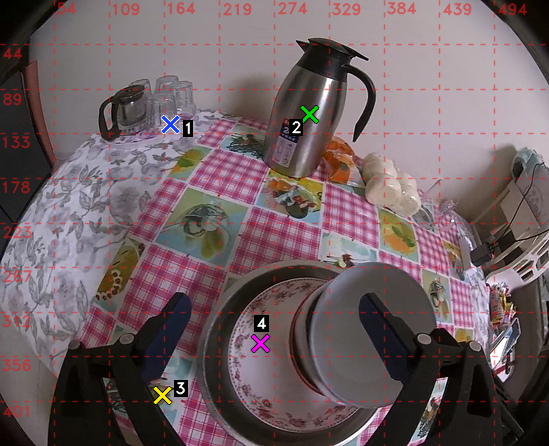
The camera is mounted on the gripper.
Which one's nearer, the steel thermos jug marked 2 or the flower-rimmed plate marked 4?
The flower-rimmed plate.
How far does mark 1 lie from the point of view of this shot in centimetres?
39.5 centimeters.
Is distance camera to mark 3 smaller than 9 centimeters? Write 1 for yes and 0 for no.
0
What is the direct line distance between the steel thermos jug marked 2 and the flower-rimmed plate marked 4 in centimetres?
34.0 centimeters.
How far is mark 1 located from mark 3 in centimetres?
51.2 centimeters.
